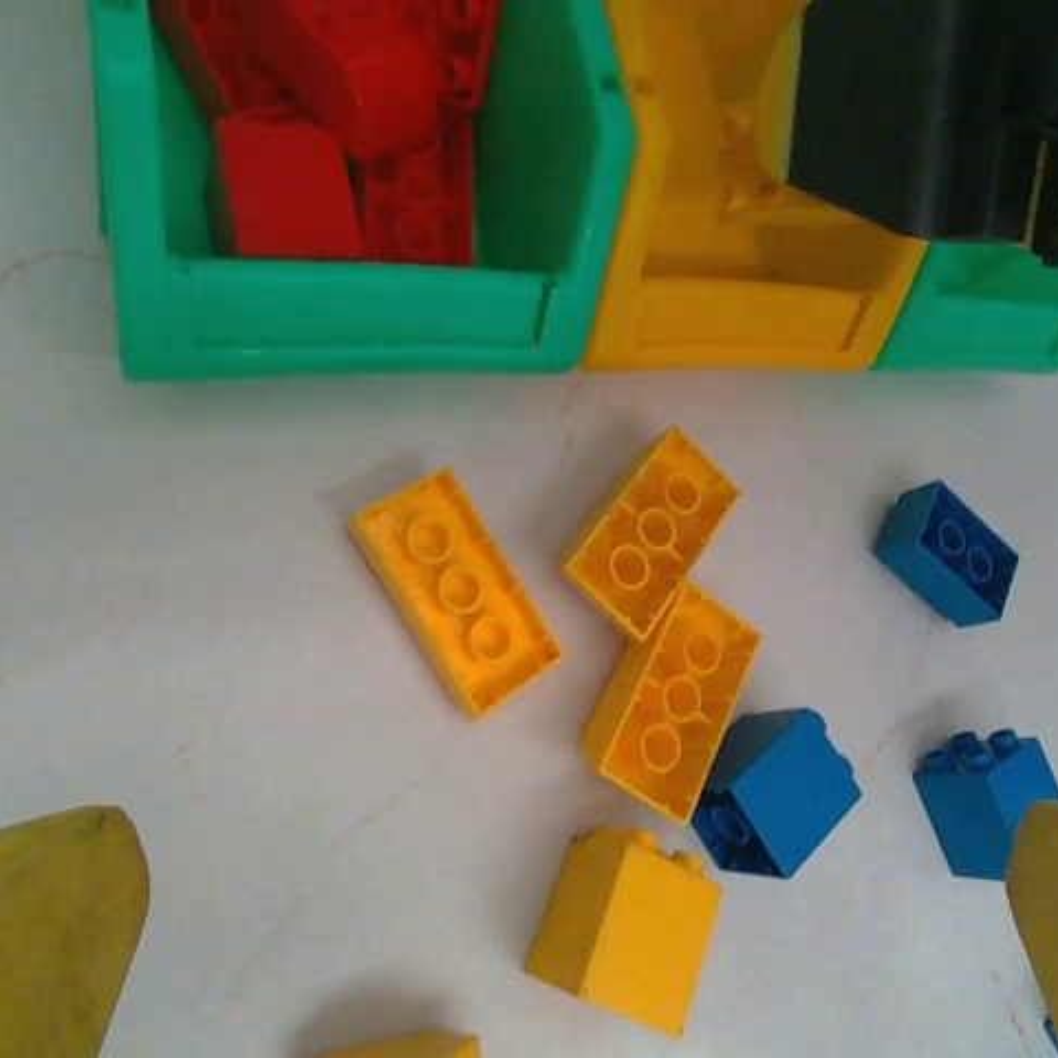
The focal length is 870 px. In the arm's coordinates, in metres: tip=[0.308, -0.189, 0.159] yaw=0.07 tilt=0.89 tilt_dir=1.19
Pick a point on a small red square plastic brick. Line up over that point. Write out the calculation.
Small red square plastic brick: at (419, 208)
Going straight down, the gripper lands at: (303, 835)
Gap right in the image ≈ 0.012 m
Gap up in the image ≈ 0.169 m
Image right, in the arm's axes = (cos(yaw), sin(yaw)) = (cos(0.07), sin(0.07)) = (0.998, 0.070)
Image up, in the arm's axes = (-sin(yaw), cos(yaw)) = (-0.070, 0.998)
Move = gap right · image right + gap up · image up = 0.012 · (0.998, 0.070) + 0.169 · (-0.070, 0.998) = (0.000, 0.170) m
Goal = tip + move = (0.308, -0.189) + (0.000, 0.170) = (0.308, -0.019) m
Length of the move = √(0.000² + 0.170²) = 0.170 m
Already lined up (within 0.02 m)? 0.170 ≥ 0.02, so no
